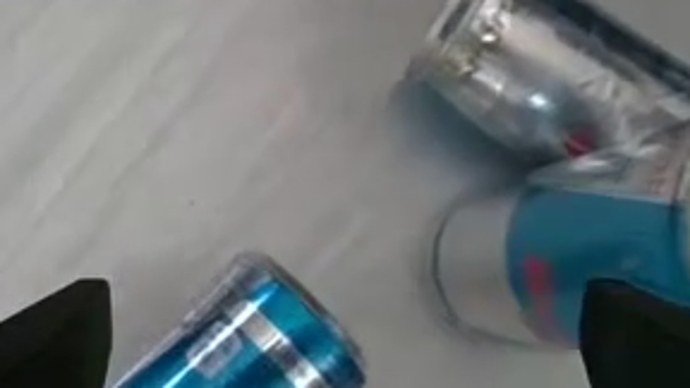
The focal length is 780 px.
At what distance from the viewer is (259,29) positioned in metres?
0.26

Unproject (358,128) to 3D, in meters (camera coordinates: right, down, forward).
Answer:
(0.004, -0.022, 0.263)

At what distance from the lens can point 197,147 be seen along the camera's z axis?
0.812ft

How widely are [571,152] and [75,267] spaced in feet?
0.51

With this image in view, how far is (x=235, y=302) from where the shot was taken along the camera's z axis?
0.674 feet

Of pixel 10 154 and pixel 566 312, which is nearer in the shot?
pixel 566 312

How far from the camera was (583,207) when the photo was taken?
0.17m

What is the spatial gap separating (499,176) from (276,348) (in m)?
0.11

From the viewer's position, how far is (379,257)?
0.851 ft

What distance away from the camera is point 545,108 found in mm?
233

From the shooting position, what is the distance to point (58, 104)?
0.779ft

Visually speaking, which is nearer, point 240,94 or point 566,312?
point 566,312

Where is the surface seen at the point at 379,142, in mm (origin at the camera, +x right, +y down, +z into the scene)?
(11, -18, 265)

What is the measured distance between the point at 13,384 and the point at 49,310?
0.02 meters

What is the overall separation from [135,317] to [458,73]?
12.3 cm

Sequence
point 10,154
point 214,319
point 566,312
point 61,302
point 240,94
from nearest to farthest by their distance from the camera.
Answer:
point 61,302 → point 566,312 → point 214,319 → point 10,154 → point 240,94

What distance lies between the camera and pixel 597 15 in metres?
0.24

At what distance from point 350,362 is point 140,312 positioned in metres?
0.07

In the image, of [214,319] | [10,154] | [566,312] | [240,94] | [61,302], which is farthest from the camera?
[240,94]

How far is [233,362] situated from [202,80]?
0.10 m

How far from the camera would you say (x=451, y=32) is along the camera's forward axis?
0.780ft

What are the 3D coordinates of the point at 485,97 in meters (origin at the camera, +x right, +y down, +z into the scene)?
(0.041, -0.029, 0.235)

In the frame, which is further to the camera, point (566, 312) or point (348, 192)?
point (348, 192)
